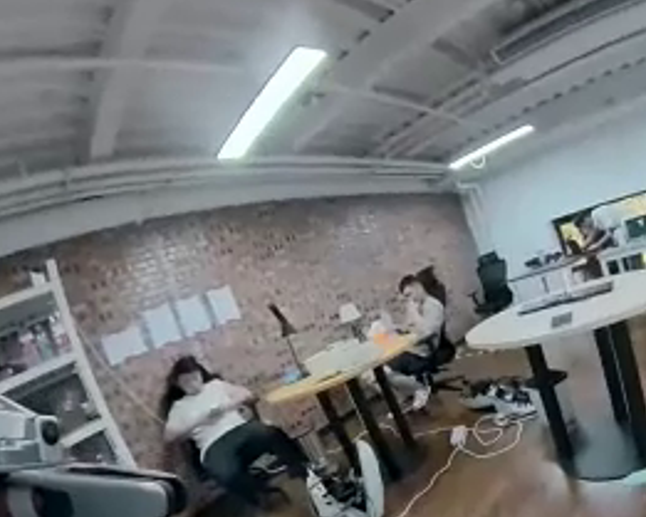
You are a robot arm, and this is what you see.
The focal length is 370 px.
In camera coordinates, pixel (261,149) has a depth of 3.7 m.
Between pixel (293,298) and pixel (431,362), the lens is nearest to pixel (431,362).
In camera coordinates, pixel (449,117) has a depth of 3.7 m.
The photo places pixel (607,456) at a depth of 1.0 m.
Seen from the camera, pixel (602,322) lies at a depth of 0.8 m.
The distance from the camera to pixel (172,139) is 3.2 m.
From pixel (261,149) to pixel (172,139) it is 0.8 m.
